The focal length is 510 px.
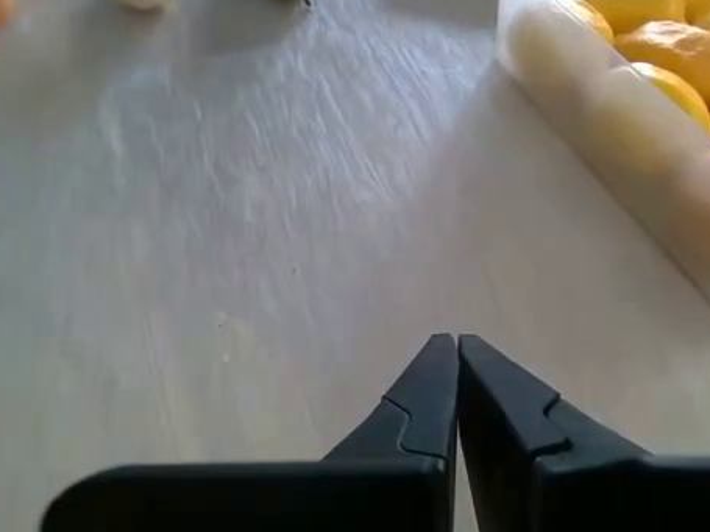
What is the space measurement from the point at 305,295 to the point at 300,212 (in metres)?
0.05

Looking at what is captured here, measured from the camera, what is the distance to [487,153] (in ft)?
0.93

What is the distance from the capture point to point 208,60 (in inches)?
13.18

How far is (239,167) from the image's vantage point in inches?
11.03

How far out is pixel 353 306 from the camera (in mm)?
230

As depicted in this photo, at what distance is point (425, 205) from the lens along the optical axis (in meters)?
0.26

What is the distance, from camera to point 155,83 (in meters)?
0.32

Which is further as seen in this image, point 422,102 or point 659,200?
point 422,102

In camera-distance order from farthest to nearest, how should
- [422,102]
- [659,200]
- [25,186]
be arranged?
1. [422,102]
2. [25,186]
3. [659,200]

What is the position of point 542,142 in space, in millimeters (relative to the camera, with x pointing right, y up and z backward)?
(111, 73, -289)

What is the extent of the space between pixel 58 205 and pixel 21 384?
9.4 cm

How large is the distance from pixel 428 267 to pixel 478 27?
0.711ft

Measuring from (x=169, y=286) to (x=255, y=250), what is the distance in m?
0.04

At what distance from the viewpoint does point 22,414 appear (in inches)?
8.15

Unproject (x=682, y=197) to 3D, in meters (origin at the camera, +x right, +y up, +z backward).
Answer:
(0.150, 0.032, -0.215)

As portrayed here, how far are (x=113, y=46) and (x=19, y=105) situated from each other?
70mm

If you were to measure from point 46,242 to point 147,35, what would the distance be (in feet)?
0.56

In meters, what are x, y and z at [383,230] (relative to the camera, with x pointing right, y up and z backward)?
(0.015, 0.018, -0.255)

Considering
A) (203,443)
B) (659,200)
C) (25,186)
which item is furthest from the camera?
(25,186)

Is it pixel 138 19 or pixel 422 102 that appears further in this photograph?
pixel 138 19

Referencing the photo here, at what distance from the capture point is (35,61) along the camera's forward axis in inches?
13.11

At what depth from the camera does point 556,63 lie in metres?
0.27

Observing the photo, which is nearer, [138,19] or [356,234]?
[356,234]
